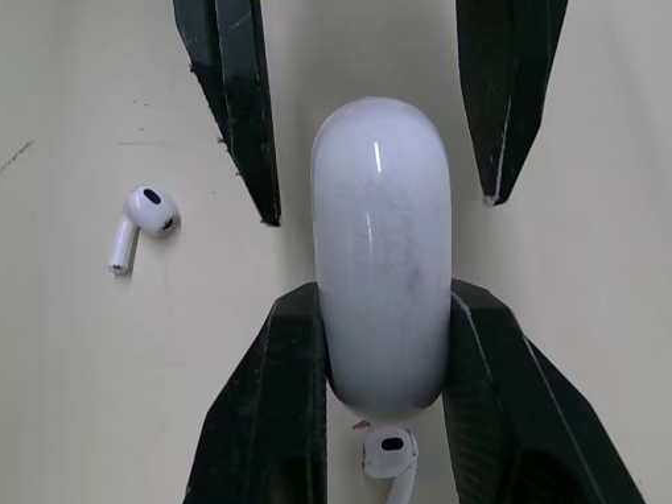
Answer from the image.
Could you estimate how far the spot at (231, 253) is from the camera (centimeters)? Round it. 18 cm.
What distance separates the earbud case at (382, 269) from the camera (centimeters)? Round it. 8 cm.
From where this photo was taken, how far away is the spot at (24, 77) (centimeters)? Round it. I'd estimate 19 cm.
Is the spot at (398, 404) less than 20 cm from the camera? yes
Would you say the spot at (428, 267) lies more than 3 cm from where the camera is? yes
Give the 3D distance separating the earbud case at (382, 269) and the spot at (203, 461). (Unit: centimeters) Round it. Around 3 cm, point to point.
